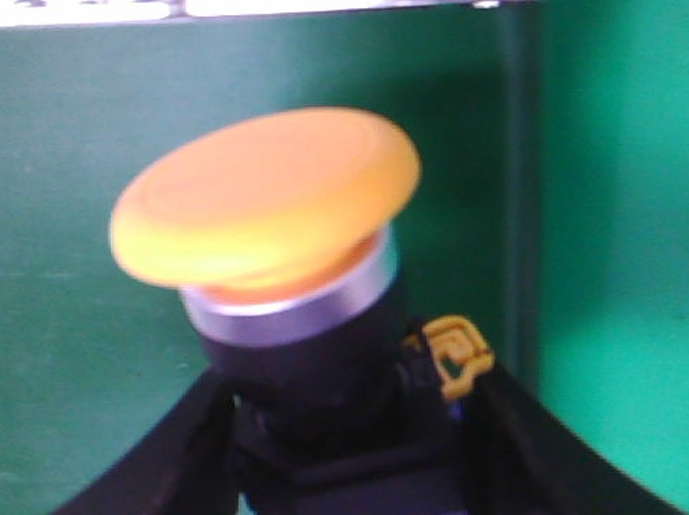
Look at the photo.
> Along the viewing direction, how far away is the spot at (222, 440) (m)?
0.089 metres
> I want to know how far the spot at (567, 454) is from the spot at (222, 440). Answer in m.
0.043 metres
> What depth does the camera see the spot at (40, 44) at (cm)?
15.5 centimetres
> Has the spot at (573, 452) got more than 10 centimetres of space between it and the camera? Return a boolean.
False
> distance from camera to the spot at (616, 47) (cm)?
18.5 centimetres
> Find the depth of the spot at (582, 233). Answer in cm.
20.0 centimetres
